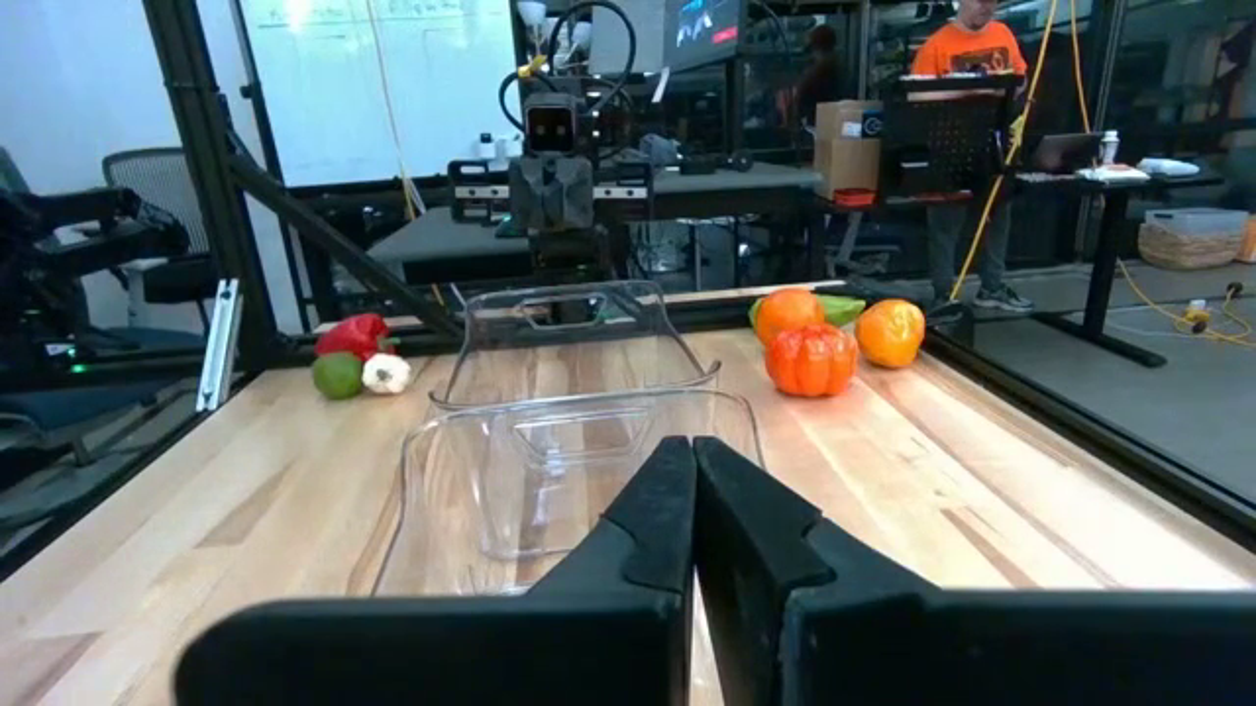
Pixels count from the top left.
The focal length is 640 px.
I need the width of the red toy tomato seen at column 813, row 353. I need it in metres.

0.079

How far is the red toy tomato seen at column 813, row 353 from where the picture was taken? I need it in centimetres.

56.4

